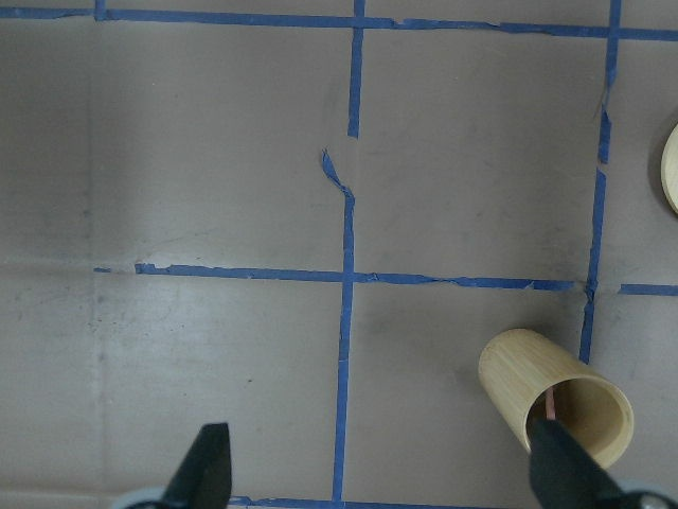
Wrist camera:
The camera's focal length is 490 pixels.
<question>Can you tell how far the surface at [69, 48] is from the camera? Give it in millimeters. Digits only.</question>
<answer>462</answer>
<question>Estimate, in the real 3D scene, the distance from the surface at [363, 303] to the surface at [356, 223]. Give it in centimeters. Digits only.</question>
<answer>8.0</answer>
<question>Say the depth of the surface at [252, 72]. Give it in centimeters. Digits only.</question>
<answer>46.2</answer>
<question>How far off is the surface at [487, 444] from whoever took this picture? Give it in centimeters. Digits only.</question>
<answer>49.9</answer>
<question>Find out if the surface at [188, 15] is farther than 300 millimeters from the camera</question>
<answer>yes</answer>
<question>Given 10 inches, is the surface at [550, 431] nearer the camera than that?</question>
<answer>yes</answer>
